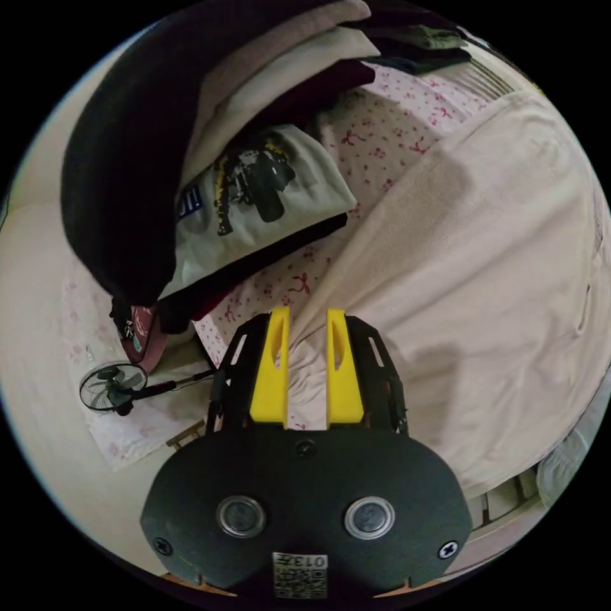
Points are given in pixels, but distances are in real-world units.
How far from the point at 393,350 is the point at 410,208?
0.148 meters

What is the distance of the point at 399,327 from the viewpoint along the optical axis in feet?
0.555

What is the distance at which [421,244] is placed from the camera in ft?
0.487

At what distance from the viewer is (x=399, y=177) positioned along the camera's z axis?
0.474 ft

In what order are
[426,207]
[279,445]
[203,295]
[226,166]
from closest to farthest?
1. [279,445]
2. [226,166]
3. [426,207]
4. [203,295]

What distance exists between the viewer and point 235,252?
146mm

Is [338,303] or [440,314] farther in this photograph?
[338,303]

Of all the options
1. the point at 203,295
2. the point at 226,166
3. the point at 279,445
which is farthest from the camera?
the point at 203,295

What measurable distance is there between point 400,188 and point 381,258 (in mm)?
79

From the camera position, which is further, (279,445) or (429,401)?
(429,401)

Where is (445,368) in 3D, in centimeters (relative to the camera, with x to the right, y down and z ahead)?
(14.5, 6.2, 15.1)

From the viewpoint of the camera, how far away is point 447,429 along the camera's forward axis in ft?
0.493

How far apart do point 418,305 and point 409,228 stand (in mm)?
77

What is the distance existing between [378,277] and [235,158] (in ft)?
0.568

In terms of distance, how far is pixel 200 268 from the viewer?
0.481 ft

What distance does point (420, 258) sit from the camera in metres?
0.151

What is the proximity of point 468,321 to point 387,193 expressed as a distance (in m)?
0.155

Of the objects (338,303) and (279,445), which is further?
(338,303)

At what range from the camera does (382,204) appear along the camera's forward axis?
0.159 meters

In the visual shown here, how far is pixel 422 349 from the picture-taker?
16.1 centimetres

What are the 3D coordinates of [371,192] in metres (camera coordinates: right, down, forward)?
(0.068, -0.126, 0.161)

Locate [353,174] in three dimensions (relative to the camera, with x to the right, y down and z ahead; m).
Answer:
(0.051, -0.153, 0.165)

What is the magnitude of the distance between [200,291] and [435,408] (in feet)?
0.986
